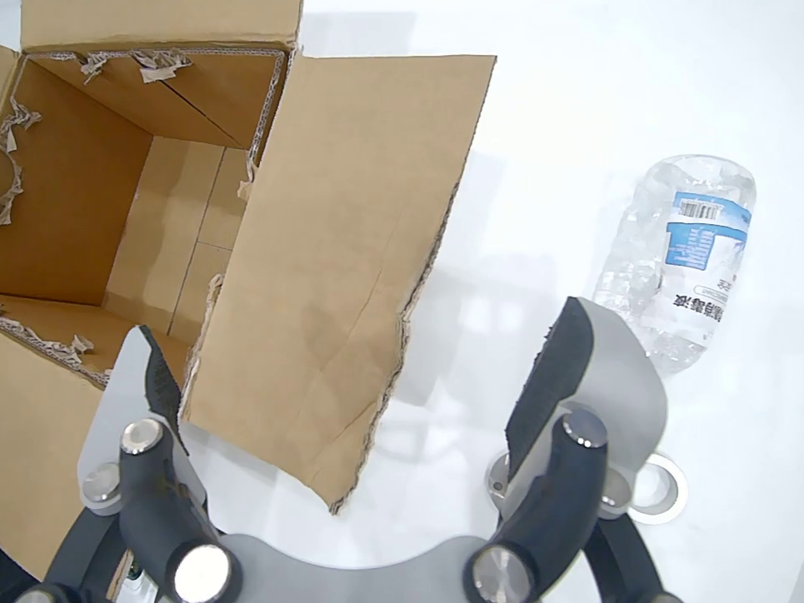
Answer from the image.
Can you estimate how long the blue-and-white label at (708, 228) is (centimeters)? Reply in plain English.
Roughly 8.7cm at its longest.
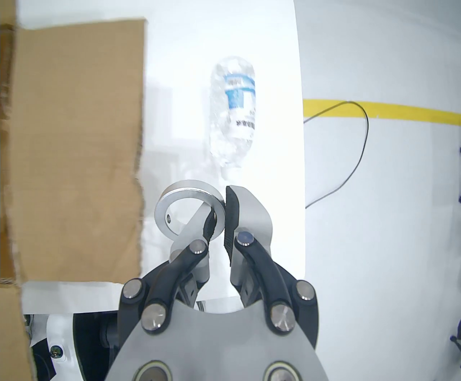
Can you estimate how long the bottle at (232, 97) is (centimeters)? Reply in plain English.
Roughly 18.0cm at its longest.
